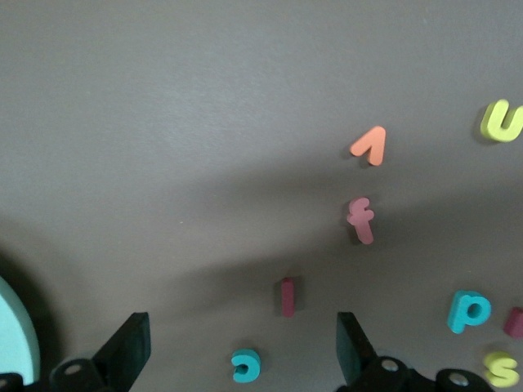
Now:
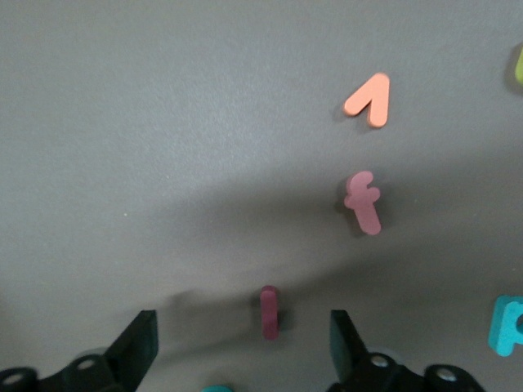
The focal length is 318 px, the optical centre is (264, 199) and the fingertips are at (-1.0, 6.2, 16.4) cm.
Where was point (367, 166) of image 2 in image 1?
[365, 192]
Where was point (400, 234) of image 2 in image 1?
[387, 244]
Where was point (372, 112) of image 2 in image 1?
[371, 154]
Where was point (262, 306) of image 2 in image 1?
[283, 294]
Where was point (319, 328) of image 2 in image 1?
[324, 310]
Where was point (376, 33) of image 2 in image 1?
[377, 94]
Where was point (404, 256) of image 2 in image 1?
[389, 259]
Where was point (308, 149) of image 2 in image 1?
[321, 177]
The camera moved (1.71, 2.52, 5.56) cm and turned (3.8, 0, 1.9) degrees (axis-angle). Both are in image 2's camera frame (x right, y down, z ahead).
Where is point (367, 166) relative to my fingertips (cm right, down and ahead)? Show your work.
Match in image 1: (365, 192)
Lens distortion: small
Without the rotation = (365, 192) rotated by (-3.8, 0, -1.9) degrees = (365, 210)
Parallax in y = 210 − 166 = 44 px
Pixels from centre = 210 − 199 = 11 px
Depth = (focal length × move down − pixels from centre × move ahead) / parallax = (318 × 2.52 − 11 × 5.56) / 44 = (801.36 − 61.16) / 44 = 740.2 / 44 = 16.8 cm
Right of the camera = (x − centre x) × depth / focal length = (367 − 264) × 16.8 / 318 = 5.4 cm
Down from the camera = (y − centre y) × depth / focal length = (166 − 199) × 16.8 / 318 = -1.7 cm
From the fingertips = (right, down, depth) − fingertips = (5.4, -1.7, 16.8) − (-1.0, 6.2, 16.4) = (6.4, -7.9, 0.4) cm
Between the fingers? no
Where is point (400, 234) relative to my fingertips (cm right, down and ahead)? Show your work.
Match in image 1: (387, 244)
Lens distortion: small
Without the rotation = (387, 244) rotated by (-3.8, 0, -1.9) degrees = (390, 262)
Parallax in y = 262 − 234 = 28 px
Pixels from centre = 262 − 199 = 63 px
Depth = (focal length × move down − pixels from centre × move ahead) / parallax = (318 × 2.52 − 63 × 5.56) / 28 = (801.36 − 350.28) / 28 = 451.08 / 28 = 16.1 cm
Right of the camera = (x − centre x) × depth / focal length = (400 − 264) × 16.1 / 318 = 6.9 cm
Down from the camera = (y − centre y) × depth / focal length = (234 − 199) × 16.1 / 318 = 1.8 cm
From the fingertips = (right, down, depth) − fingertips = (6.9, 1.8, 16.1) − (-1.0, 6.2, 16.4) = (7.9, -4.4, -0.3) cm
Between the fingers? no
